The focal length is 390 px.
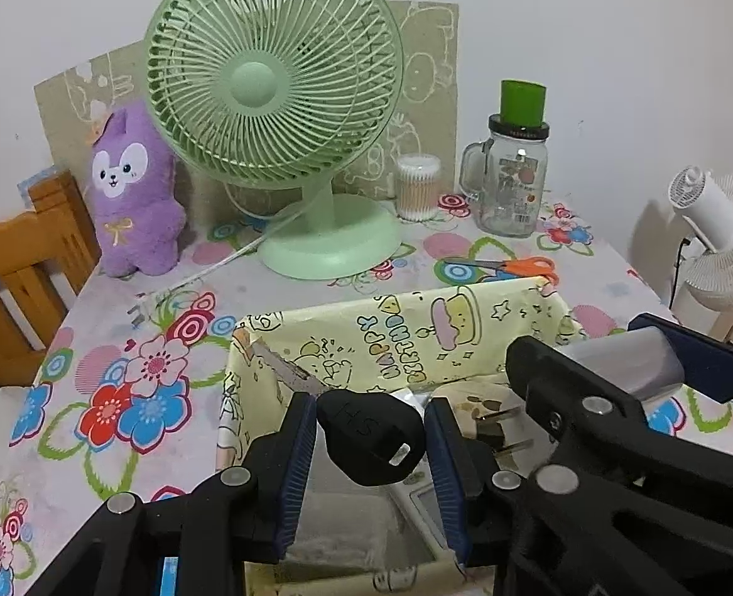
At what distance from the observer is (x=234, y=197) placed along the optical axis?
0.506m

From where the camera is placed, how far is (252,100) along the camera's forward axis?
0.249m

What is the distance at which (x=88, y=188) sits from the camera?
1.481 feet

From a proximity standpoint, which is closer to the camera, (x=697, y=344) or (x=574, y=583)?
(x=574, y=583)

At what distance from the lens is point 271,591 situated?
105 mm

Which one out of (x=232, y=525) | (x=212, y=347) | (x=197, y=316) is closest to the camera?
(x=232, y=525)

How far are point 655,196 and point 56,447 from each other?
1030 mm

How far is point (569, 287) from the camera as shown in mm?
376

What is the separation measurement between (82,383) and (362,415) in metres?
0.341

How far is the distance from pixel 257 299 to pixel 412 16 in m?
0.403

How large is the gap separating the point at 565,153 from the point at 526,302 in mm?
459

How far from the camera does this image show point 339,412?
0.119m

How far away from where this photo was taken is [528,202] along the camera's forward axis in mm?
416

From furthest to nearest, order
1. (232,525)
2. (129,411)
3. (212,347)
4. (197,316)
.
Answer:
(197,316) → (212,347) → (129,411) → (232,525)

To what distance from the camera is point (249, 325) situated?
0.214 metres

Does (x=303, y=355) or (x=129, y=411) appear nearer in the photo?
(x=303, y=355)

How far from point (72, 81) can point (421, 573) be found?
0.626 meters

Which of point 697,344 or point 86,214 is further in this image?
point 86,214

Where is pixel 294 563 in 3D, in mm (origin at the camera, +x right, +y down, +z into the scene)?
(-29, 106, 127)

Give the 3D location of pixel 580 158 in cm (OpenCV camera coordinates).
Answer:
(36.7, -24.1, 56.0)

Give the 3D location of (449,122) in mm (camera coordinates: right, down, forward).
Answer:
(118, -249, 502)

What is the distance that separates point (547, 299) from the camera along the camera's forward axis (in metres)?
0.225
